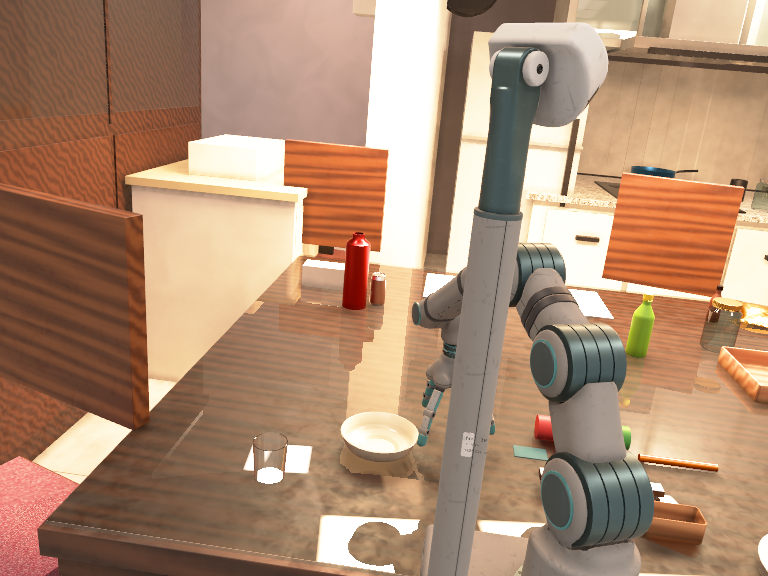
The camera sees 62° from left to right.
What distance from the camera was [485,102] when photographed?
173.96 inches

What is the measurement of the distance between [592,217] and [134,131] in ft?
9.803

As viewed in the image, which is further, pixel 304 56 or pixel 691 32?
pixel 304 56

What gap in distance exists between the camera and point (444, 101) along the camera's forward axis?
5.882 meters

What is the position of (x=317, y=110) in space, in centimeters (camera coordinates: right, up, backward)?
(-62.8, 167.7, -603.9)

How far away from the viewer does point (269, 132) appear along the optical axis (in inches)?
242.25

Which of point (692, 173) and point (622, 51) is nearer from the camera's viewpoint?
point (622, 51)

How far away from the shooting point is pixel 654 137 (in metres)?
5.523

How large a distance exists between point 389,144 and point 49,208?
6.934 feet

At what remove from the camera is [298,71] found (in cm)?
595.2

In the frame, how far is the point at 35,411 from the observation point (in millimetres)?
2571

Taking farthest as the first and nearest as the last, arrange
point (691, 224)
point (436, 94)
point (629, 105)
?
point (629, 105) → point (436, 94) → point (691, 224)

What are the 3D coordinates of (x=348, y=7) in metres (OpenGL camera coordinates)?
(-0.319, 2.517, -5.736)

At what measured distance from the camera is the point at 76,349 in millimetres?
1491

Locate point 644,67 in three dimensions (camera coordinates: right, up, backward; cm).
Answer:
(218.8, 185.2, -536.7)

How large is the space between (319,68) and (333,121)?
49.0 cm

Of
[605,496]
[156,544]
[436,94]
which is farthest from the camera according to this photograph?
[436,94]

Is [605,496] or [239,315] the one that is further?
[239,315]

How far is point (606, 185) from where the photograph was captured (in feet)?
16.563

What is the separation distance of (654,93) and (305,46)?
3103 millimetres

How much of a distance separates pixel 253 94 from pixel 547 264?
558.7cm

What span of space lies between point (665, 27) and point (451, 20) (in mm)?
1936

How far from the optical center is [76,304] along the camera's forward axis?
1451 millimetres
